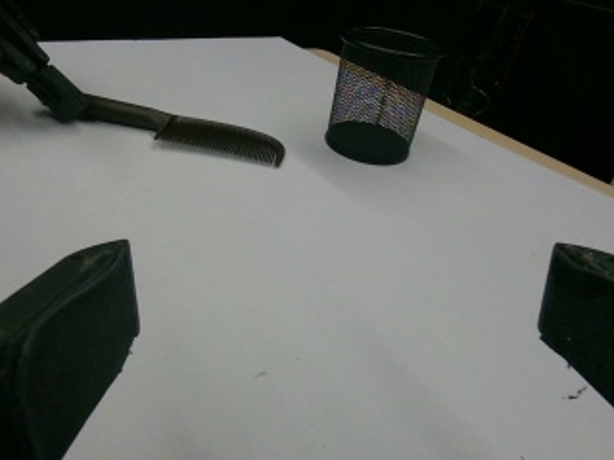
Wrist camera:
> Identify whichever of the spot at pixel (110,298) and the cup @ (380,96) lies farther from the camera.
I think the cup @ (380,96).
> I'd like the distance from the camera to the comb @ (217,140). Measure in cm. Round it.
It's about 36 cm away.
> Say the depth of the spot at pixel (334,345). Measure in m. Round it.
0.21 m.
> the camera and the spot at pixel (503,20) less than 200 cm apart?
Yes
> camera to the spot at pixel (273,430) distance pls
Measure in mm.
It's roughly 170 mm from the lens.
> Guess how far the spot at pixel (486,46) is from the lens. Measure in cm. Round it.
I'd estimate 172 cm.
